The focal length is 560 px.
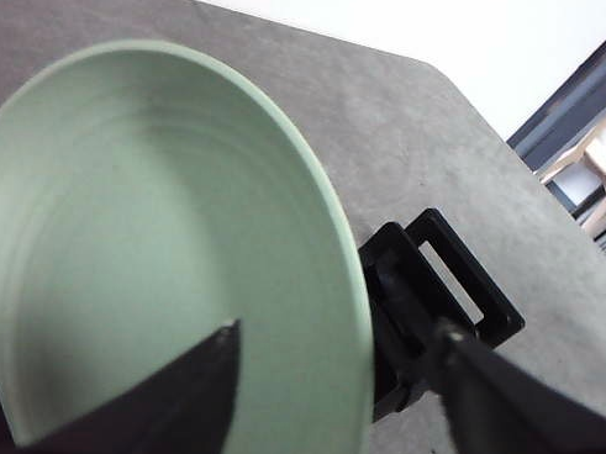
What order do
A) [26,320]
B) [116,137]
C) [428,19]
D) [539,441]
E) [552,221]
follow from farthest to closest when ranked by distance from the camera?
1. [428,19]
2. [552,221]
3. [26,320]
4. [116,137]
5. [539,441]

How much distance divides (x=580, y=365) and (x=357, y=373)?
53.9 centimetres

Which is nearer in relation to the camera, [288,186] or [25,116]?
[288,186]

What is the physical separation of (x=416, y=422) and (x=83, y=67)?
0.316m

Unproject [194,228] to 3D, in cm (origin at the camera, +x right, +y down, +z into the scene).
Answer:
(-3.8, 0.1, 20.1)

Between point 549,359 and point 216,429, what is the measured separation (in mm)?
523

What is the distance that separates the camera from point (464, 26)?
96.7cm

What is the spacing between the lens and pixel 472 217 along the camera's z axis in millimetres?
674

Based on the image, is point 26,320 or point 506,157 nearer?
point 26,320

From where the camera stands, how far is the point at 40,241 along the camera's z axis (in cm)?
23.9

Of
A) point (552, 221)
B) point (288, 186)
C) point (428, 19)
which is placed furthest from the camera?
point (428, 19)

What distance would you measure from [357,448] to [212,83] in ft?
0.378

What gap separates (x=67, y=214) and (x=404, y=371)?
0.818ft

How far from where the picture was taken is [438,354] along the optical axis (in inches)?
5.08

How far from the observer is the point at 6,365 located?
0.233 m

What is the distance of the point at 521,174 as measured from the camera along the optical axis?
0.881 meters

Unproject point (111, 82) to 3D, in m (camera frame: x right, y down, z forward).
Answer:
(-0.067, -0.051, 0.202)

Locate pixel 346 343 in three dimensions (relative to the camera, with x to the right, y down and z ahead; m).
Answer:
(0.011, 0.030, 0.142)

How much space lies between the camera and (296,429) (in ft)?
0.509

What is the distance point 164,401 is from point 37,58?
0.408m

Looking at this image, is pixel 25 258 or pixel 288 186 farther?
pixel 25 258

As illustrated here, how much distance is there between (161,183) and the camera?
20.9cm

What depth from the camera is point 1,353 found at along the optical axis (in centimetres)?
23.3
